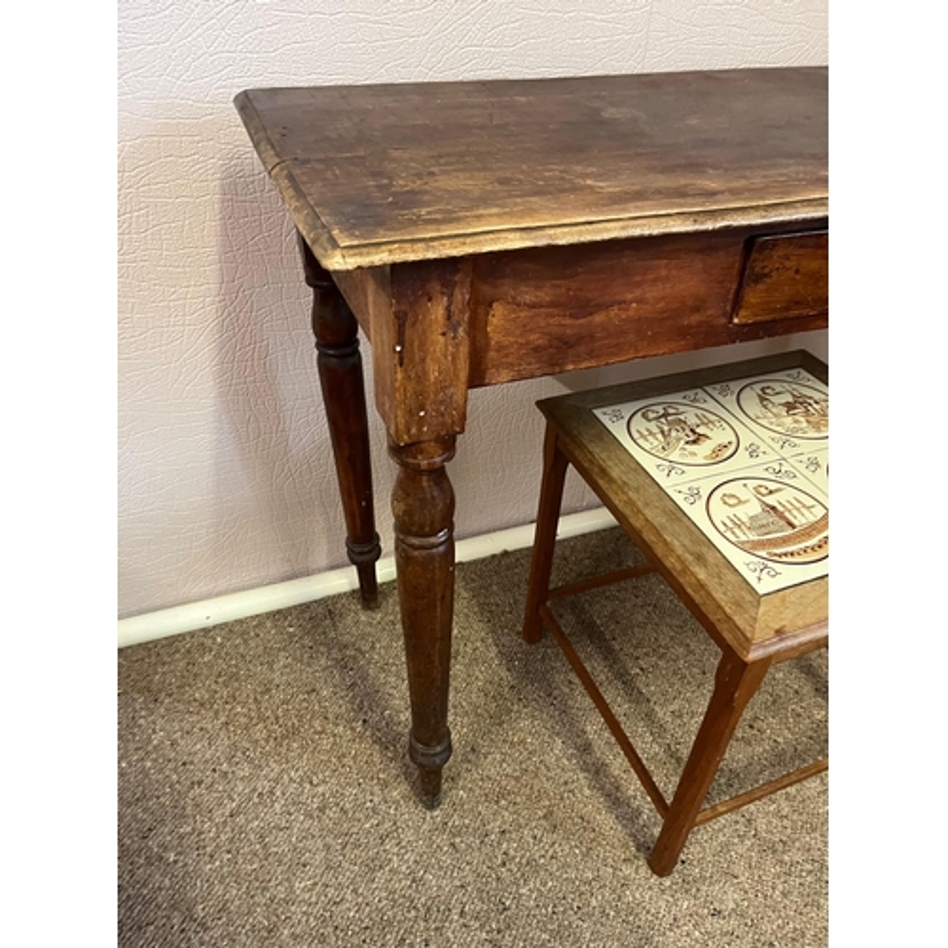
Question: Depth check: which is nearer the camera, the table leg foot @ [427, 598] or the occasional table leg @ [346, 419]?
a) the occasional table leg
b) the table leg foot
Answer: b

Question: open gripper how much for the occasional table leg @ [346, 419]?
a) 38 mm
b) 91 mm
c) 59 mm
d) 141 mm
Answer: c

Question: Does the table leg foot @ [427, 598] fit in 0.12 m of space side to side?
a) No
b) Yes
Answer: b

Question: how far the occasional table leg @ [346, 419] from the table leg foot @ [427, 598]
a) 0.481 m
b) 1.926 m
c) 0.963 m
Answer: a

